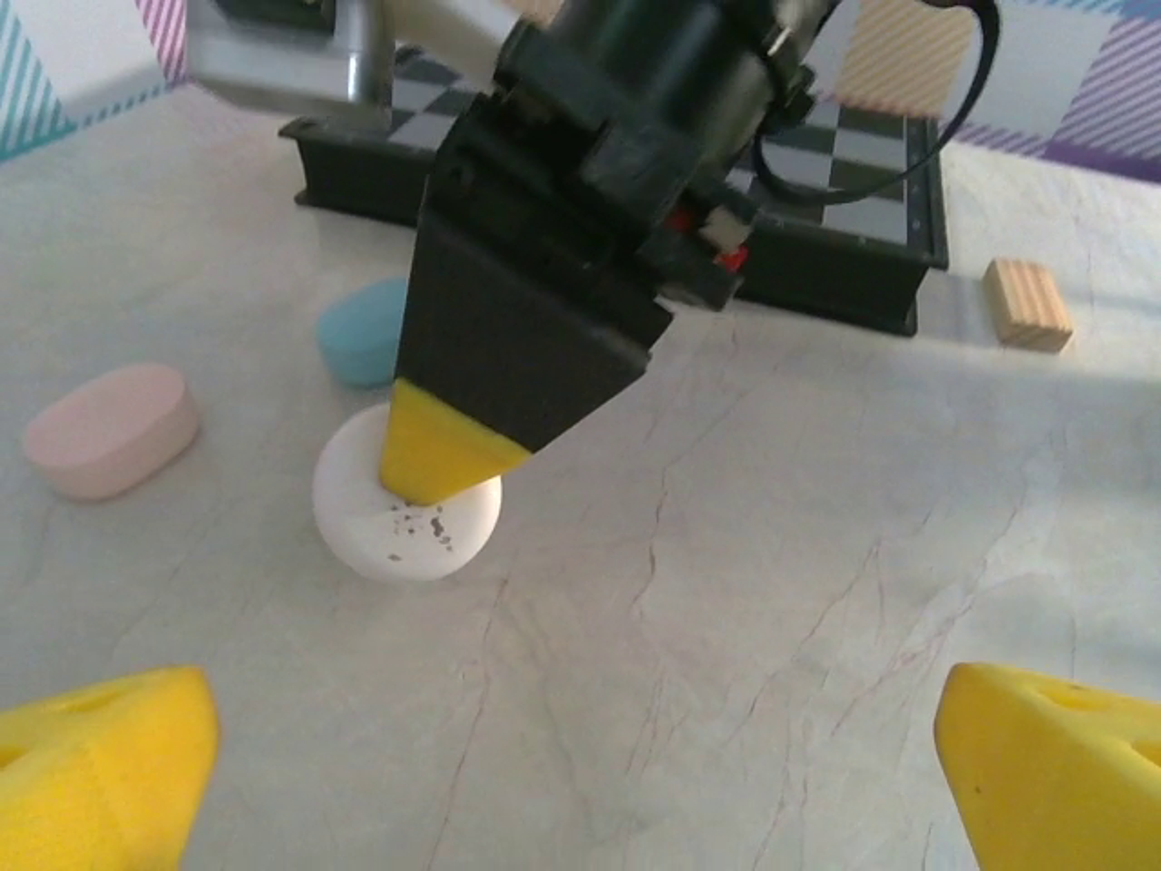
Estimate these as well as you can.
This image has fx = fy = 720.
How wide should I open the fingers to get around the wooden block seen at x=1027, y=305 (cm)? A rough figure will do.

approximately 4 cm

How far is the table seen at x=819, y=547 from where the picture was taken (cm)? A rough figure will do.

approximately 27 cm

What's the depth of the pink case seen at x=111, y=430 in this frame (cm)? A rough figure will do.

approximately 26 cm

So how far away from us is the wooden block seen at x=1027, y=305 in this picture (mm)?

approximately 357 mm

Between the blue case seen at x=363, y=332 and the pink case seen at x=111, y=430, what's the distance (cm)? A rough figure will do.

approximately 10 cm

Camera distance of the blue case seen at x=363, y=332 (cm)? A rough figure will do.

approximately 31 cm

